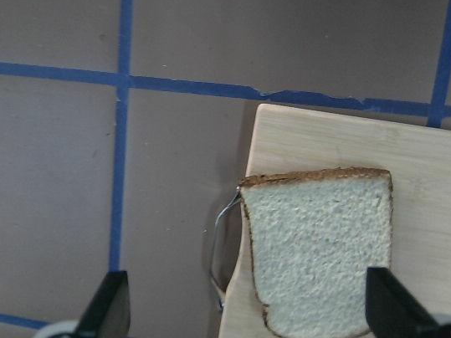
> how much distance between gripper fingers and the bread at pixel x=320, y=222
13.8 centimeters
